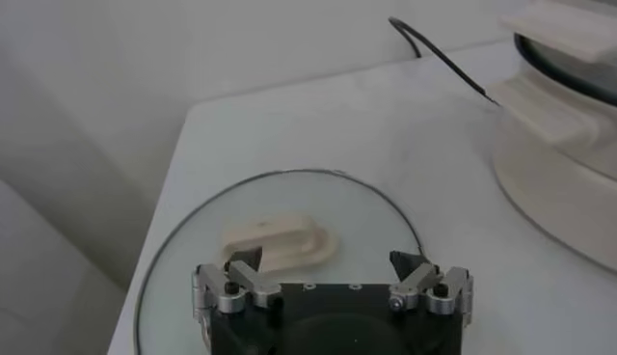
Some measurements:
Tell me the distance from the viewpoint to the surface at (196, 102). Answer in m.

0.583 meters.

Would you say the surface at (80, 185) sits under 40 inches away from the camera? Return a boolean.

True

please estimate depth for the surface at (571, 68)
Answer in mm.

222 millimeters.

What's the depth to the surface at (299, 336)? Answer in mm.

124 millimeters.

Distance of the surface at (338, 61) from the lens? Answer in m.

0.577 meters.

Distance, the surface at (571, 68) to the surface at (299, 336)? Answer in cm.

25.4 centimeters.

